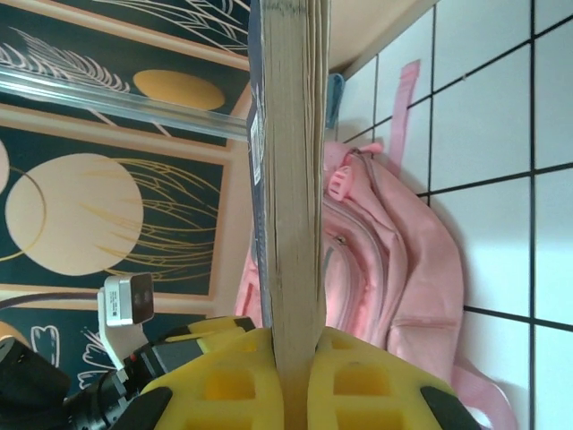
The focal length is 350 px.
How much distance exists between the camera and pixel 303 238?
0.224 feet

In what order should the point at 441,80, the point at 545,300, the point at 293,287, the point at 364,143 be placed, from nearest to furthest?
the point at 293,287 → the point at 545,300 → the point at 441,80 → the point at 364,143

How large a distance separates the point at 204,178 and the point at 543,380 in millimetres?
722

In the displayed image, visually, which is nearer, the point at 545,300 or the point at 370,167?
the point at 545,300

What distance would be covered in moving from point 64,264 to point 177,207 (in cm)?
25.1

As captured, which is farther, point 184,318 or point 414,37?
point 184,318

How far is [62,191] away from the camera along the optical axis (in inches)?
28.31

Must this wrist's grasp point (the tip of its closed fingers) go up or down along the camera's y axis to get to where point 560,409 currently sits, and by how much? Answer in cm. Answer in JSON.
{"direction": "down", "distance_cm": 8.0}

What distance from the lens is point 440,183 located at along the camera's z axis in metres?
0.324

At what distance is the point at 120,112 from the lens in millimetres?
753

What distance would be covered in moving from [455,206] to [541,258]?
85mm

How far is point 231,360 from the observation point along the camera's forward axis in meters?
0.073

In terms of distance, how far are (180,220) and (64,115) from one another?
1.048ft

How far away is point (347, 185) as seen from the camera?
1.284ft

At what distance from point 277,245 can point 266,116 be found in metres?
0.024

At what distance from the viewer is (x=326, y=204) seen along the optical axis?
1.355 feet

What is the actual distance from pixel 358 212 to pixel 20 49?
0.651m

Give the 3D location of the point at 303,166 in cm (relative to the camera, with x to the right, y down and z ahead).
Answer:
(0.3, -1.0, 6.6)

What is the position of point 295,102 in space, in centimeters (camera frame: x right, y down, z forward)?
(0.2, -2.1, 6.4)

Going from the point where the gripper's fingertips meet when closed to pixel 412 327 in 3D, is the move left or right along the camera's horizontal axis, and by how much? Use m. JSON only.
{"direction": "right", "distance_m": 0.094}

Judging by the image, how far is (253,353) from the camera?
0.076 meters

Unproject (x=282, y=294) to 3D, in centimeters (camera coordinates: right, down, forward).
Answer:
(-0.1, 1.5, 6.9)

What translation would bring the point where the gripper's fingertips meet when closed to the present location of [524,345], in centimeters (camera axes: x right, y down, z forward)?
(15.7, 5.0, 14.1)

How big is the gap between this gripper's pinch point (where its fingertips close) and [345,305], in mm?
238

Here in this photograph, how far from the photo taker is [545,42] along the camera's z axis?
245 millimetres

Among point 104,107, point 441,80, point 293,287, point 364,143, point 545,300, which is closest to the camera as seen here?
point 293,287

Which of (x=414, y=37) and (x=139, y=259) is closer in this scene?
(x=414, y=37)
